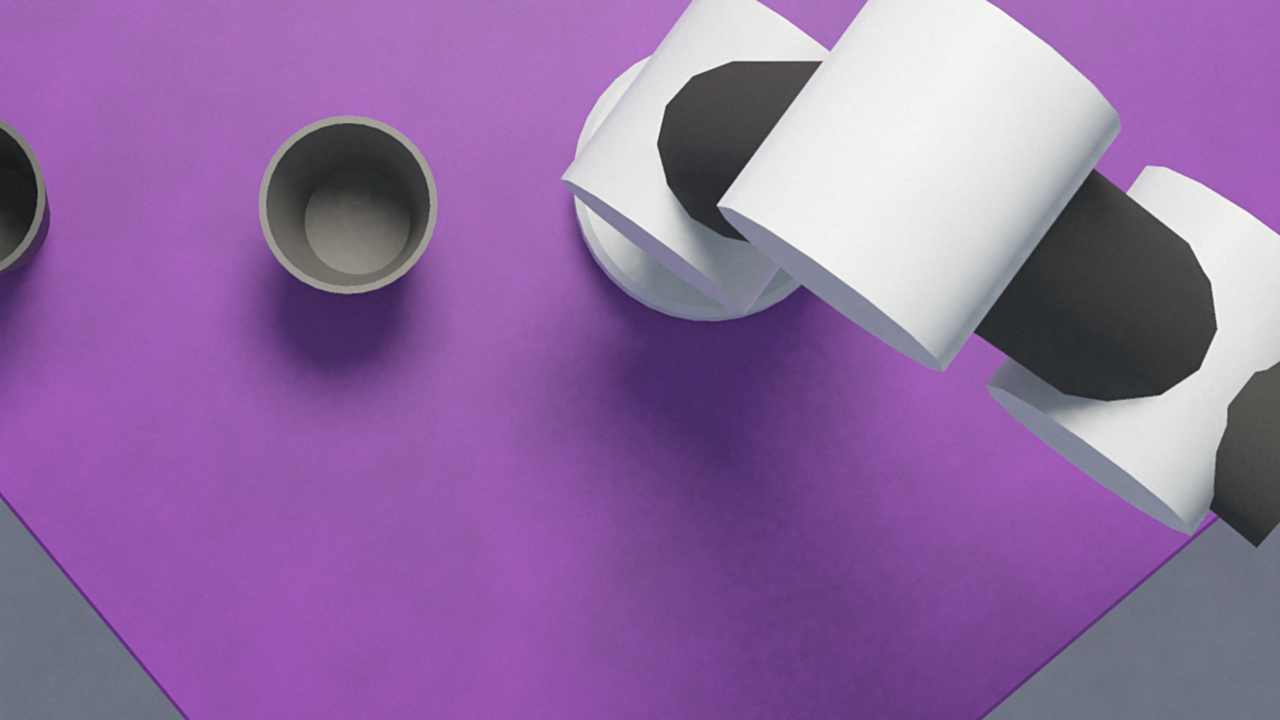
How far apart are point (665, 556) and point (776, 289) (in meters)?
0.130

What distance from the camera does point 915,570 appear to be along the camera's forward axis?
1.737m

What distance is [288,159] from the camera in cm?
166.2

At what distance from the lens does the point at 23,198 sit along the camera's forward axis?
5.679 ft

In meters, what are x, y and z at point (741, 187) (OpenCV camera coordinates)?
(0.033, -0.056, 1.276)

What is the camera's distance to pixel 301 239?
67.59 inches

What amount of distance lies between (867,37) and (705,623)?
20.29 inches

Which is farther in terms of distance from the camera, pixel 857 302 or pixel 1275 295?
pixel 1275 295

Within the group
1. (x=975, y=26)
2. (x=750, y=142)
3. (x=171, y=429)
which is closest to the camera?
(x=975, y=26)

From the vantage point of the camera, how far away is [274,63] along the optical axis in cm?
174.1

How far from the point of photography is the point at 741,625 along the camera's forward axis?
173.4 centimetres

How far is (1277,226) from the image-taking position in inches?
68.86

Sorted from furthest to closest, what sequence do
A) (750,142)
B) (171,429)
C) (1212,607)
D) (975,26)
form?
(1212,607)
(171,429)
(750,142)
(975,26)

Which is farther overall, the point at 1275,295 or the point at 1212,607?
the point at 1212,607

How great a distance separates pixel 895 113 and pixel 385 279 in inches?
17.41

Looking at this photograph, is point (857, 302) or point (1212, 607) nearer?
point (857, 302)

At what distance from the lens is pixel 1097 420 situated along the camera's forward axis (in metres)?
1.382

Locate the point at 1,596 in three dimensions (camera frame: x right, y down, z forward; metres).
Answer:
(-0.427, 0.158, 2.623)

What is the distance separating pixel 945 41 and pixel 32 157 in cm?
51.6

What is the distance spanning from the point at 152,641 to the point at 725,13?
15.77 inches

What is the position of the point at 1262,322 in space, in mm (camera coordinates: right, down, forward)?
(220, -13, 1388)

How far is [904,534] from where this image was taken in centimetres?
173.8

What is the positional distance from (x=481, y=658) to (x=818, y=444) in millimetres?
176
